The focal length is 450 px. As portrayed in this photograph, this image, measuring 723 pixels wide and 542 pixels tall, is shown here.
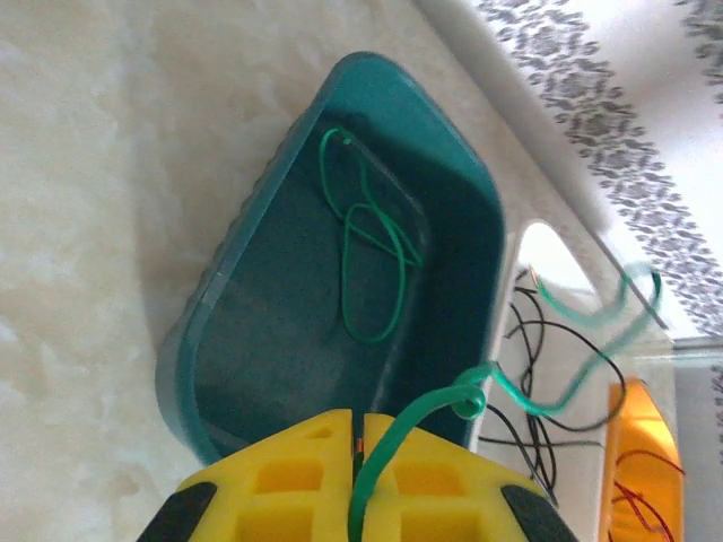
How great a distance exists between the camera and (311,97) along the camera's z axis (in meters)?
0.303

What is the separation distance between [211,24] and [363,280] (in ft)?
0.595

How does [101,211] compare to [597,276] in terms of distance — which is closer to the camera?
[101,211]

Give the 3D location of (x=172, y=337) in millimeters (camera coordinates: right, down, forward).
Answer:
(-76, 26, 184)

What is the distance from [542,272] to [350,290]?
207mm

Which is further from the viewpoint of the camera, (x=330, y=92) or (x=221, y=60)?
(x=221, y=60)

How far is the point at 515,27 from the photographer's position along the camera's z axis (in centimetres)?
43.3

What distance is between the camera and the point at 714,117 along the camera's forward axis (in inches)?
17.75

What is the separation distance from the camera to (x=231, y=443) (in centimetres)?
21.6

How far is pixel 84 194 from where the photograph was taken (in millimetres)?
198

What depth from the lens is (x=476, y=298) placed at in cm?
29.0

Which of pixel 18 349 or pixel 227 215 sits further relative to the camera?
pixel 227 215

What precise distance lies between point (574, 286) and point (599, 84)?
22.2 centimetres

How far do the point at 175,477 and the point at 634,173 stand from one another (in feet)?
1.887

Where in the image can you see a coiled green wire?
(379, 243)

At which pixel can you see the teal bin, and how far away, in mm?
(443, 149), 303 mm

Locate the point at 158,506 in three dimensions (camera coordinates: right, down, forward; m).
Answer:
(-0.086, 0.102, 0.193)

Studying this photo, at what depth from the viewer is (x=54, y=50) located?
7.95 inches

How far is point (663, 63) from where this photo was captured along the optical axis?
42.2 centimetres
